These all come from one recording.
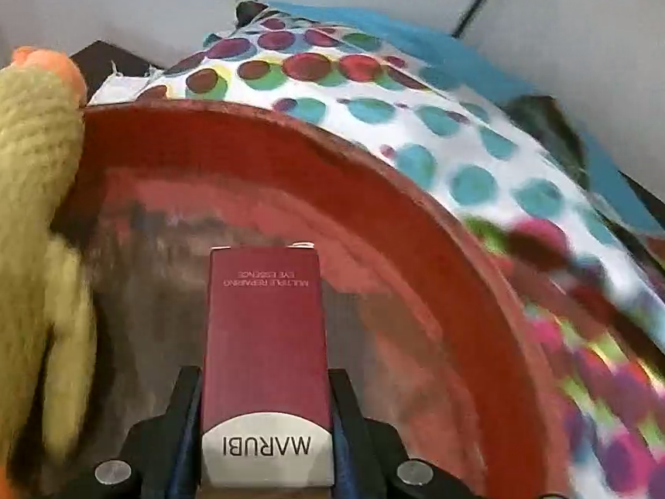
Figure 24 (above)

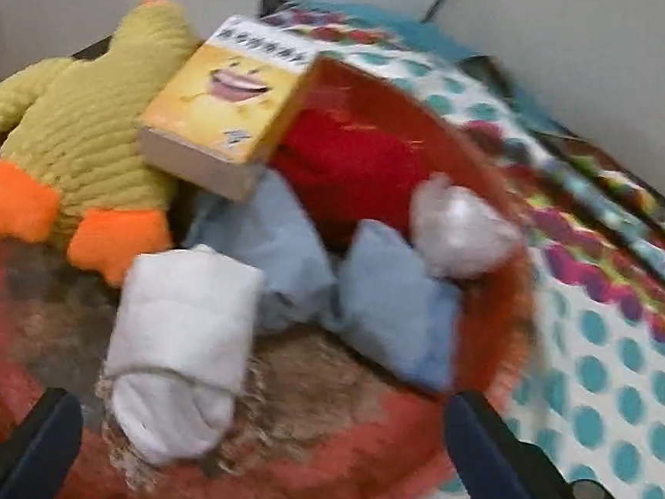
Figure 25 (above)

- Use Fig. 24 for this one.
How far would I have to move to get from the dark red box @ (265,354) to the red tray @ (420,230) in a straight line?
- Somewhere around 96 millimeters.
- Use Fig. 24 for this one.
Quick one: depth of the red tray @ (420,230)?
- 175 millimeters, roughly.
